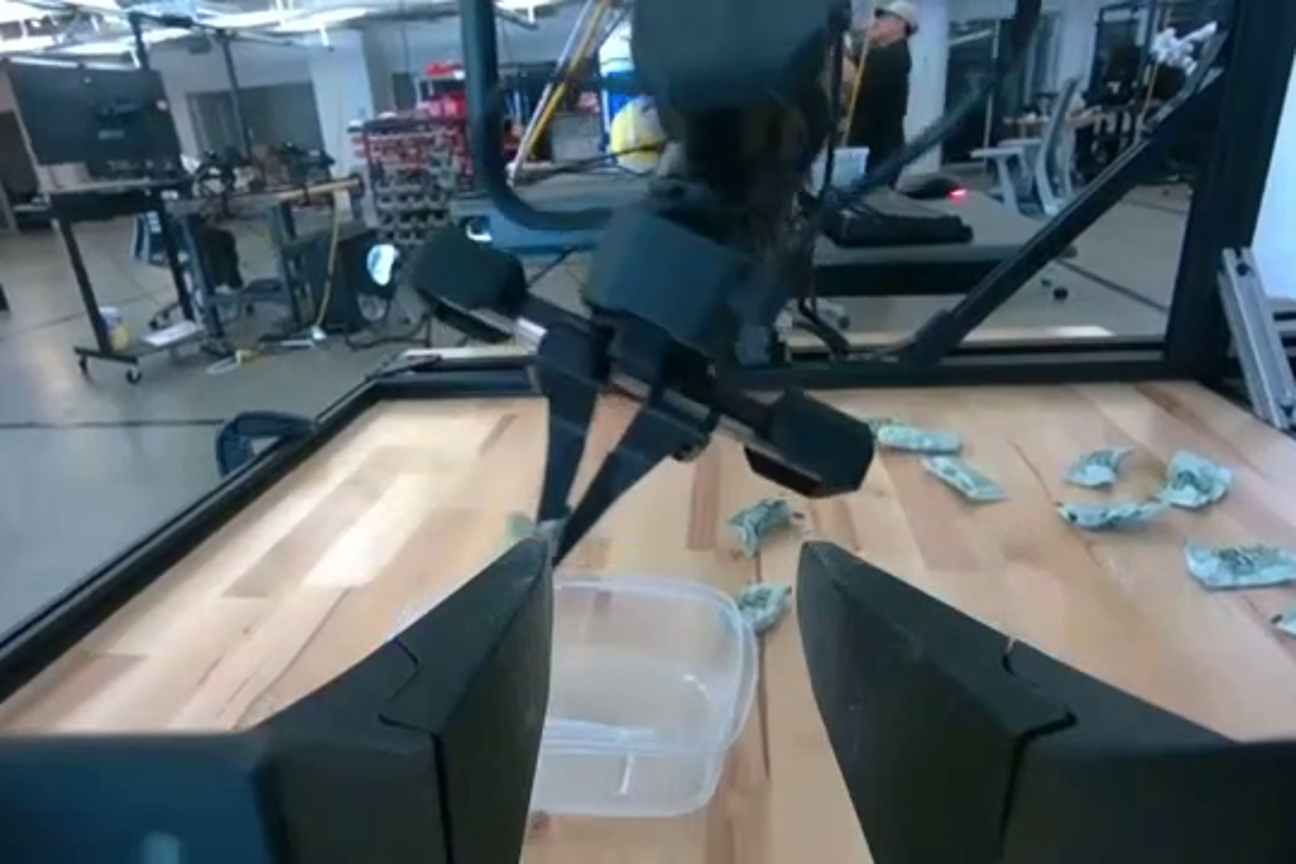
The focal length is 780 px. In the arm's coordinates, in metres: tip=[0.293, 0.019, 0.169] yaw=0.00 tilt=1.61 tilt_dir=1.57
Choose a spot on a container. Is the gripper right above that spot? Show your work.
Container: at (656, 658)
Where the gripper would land: below the image
Offset right in the image ≈ 0.003 m
Offset up in the image ≈ 0.193 m
Image right, in the arm's axes = (cos(yaw), sin(yaw)) = (cos(0.00), sin(0.00)) = (1.000, 0.000)
Image up, in the arm's axes = (-sin(yaw), cos(yaw)) = (0.000, 1.000)
Move = offset right * image right + offset up * image up = 0.003 * (1.000, 0.000) + 0.193 * (0.000, 1.000) = (0.003, 0.193) m
Goal = tip + move = (0.293, 0.019) + (0.003, 0.193) = (0.296, 0.212) m
Distance to move = sqrt(0.003^2 + 0.193^2) = 0.193 m
Lined up (within 0.02 m)? 0.193 >= 0.02, so no
